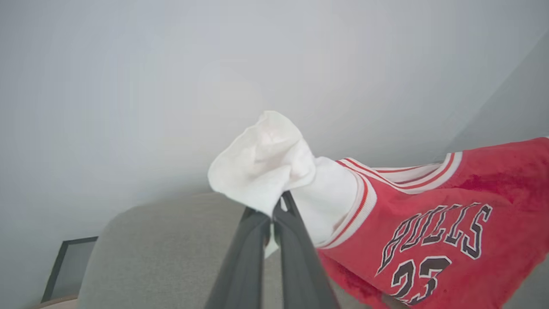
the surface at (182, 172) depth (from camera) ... 0.52 m
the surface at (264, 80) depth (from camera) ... 0.38 m
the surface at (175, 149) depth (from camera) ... 0.48 m
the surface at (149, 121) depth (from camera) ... 0.42 m
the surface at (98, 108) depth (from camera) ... 0.38 m
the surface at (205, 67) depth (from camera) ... 0.34 m
